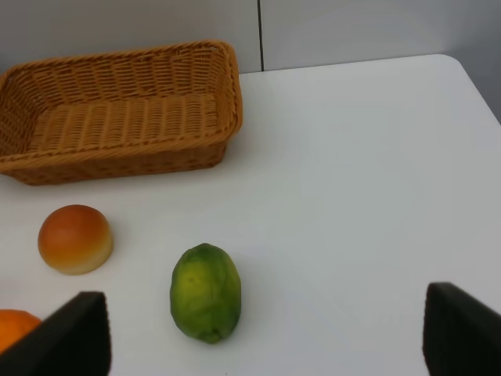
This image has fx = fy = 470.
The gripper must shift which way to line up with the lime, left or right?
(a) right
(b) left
(b)
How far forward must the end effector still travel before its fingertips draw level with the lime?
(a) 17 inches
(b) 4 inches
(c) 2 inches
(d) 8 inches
(d)
